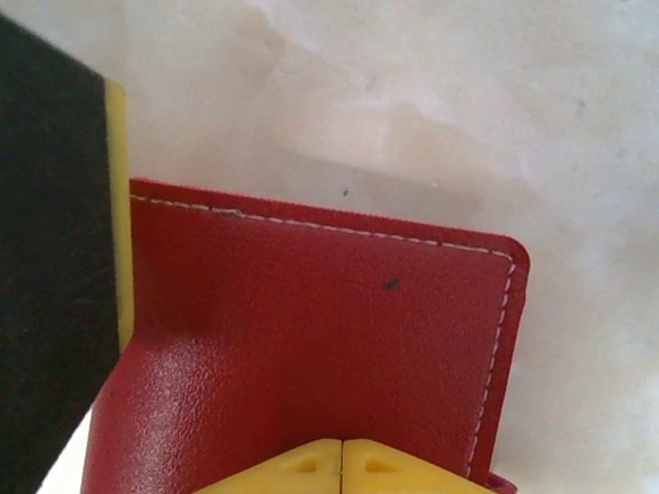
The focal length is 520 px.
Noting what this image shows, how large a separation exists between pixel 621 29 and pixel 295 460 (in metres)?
0.097

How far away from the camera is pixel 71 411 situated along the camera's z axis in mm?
63

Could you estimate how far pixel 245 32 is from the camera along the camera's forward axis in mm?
99

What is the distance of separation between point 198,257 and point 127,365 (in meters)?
0.025

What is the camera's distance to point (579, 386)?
10.3cm

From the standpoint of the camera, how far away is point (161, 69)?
0.100 metres

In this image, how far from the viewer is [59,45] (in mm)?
100

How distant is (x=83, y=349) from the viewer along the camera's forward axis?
0.207 feet

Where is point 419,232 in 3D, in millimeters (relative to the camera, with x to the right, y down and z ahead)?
(16, -3, 93)

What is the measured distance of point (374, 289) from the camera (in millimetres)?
94

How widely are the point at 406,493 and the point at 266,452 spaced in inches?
1.41

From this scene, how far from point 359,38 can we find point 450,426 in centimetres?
7.5

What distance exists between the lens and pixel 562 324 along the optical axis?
10.2 cm

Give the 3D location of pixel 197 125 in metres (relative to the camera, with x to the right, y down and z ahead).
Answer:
(-0.025, -0.023, 0.101)
